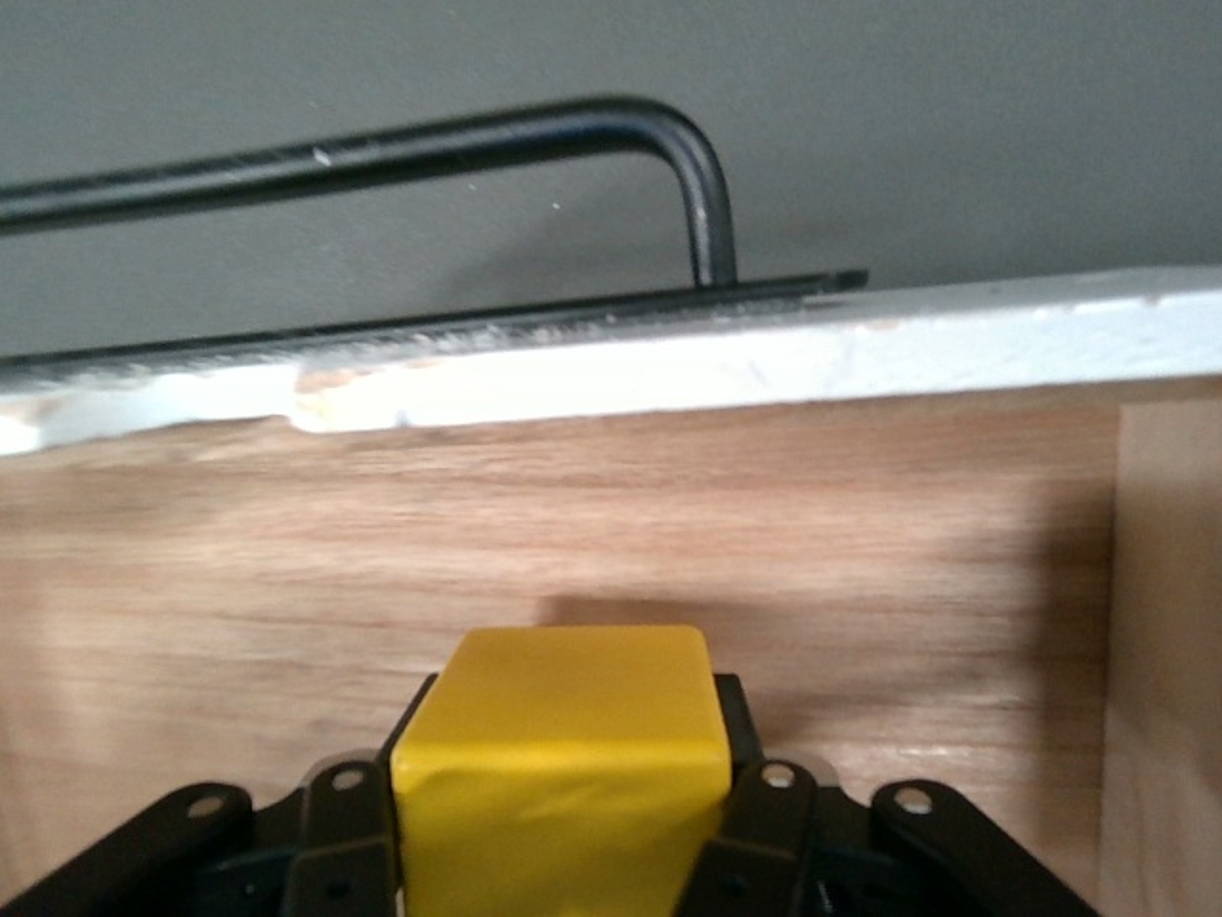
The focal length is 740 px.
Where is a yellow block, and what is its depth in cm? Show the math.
Pixel: (562, 759)
Edge pixels: (392, 771), (730, 771)
Apparent size = 730 - 392 = 338 px
Real size ≈ 4.8 cm
Depth = focal length · real size / apparent size = 740 · 4.8 / 338 = 10.5 cm
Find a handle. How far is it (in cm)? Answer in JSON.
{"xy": [600, 125], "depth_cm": 11.2}
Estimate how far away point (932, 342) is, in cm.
7.9
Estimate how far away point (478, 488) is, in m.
0.162
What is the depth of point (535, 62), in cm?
24.3
